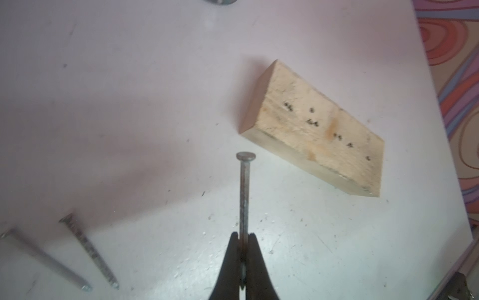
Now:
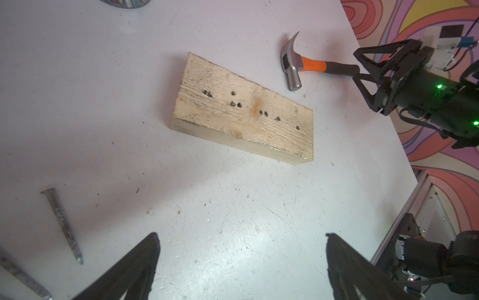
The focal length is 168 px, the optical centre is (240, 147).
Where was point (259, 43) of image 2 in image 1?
[332, 56]
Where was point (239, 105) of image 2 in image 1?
[316, 124]
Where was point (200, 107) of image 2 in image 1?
[281, 121]
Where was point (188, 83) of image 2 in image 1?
[273, 93]
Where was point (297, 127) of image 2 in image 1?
[367, 158]
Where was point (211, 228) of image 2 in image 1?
[263, 246]
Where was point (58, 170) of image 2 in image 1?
[139, 160]
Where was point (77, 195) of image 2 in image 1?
[151, 187]
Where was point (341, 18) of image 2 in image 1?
[416, 40]
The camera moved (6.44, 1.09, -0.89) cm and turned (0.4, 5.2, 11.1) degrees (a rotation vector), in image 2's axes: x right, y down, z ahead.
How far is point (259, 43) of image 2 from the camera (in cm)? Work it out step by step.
Same point in image 1: (332, 56)
Lens distortion: small, but non-square pixels can throw off triangulation
Depth by eye ~ 30.5 cm
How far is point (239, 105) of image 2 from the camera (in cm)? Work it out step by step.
Same point in image 1: (316, 124)
Lens distortion: small
Without the rotation = (316, 124) rotated by (-0.4, -5.2, -11.1) degrees = (293, 114)
Shift in x = 293 - 239 = 54 px
Pixels from centre = 293 - 240 = 53 px
Depth = (focal length * move right - pixels from centre * move ahead) / shift = (168 * 6.44 - 53 * (-0.89)) / 54 = (1081.92 - (-47.17)) / 54 = 1129.09 / 54 = 20.9 cm
